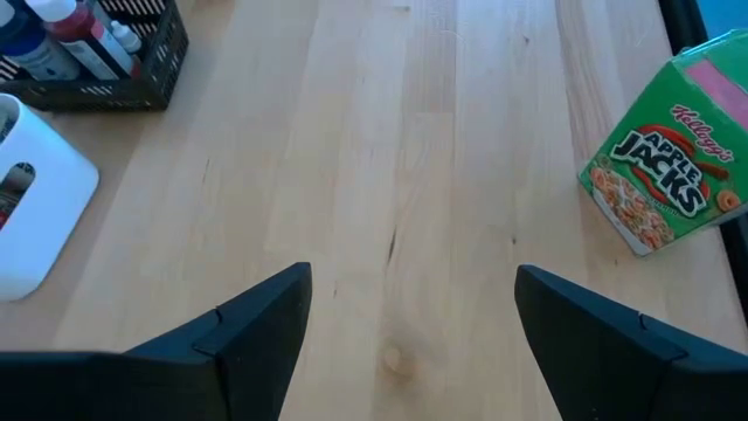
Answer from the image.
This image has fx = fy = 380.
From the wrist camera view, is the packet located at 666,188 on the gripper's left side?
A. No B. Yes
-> A
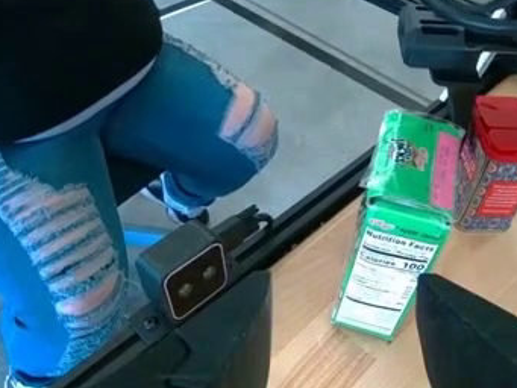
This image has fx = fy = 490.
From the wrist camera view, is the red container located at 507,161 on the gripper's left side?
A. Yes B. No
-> B
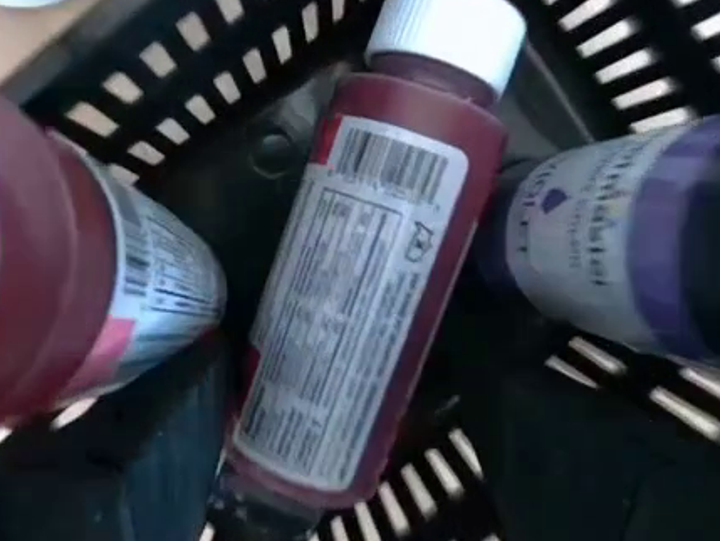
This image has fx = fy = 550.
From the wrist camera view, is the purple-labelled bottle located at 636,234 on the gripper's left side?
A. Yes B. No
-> B
